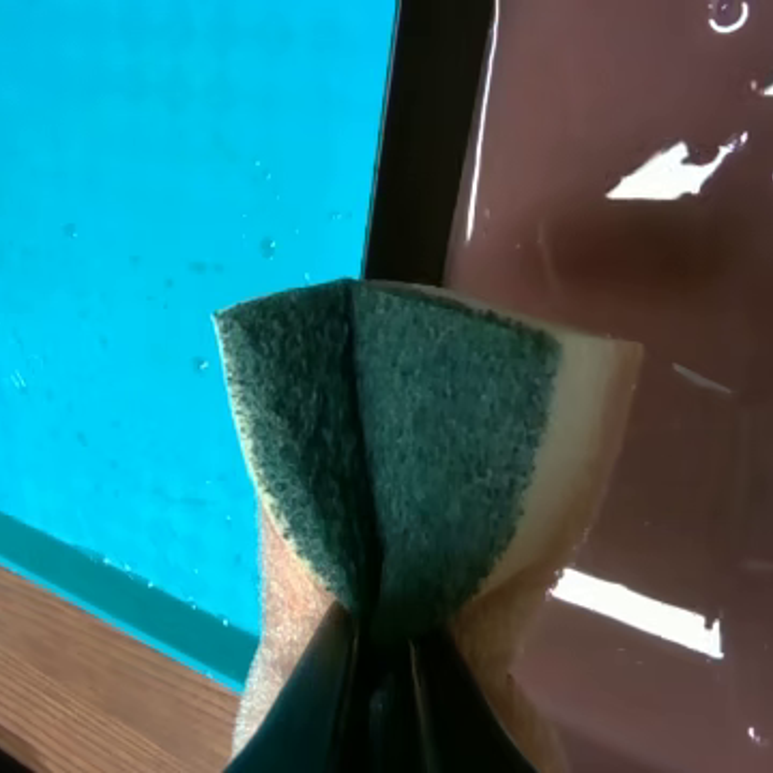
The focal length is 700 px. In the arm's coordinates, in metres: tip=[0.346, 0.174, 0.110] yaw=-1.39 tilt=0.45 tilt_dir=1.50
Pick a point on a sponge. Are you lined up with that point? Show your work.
Sponge: at (432, 409)
Spot straight below the gripper: (556, 393)
Offset right in the image: about 0.004 m
Offset up in the image: about 0.032 m, ignoring height (the point only appears below the landing spot because of the viewpoint)
Image right, in the arm's axes = (cos(yaw), sin(yaw)) = (cos(-1.39), sin(-1.39)) = (0.180, -0.984)
Image up, in the arm's axes = (-sin(yaw), cos(yaw)) = (0.984, 0.180)
Move = offset right * image right + offset up * image up = 0.004 * (0.180, -0.984) + 0.032 * (0.984, 0.180) = (0.032, 0.002) m
New position = tip + move = (0.346, 0.174) + (0.032, 0.002) = (0.378, 0.176) m
Distance to move = sqrt(0.032^2 + 0.002^2) = 0.032 m
Lined up (within 0.02 m)? 0.032 >= 0.02, so no
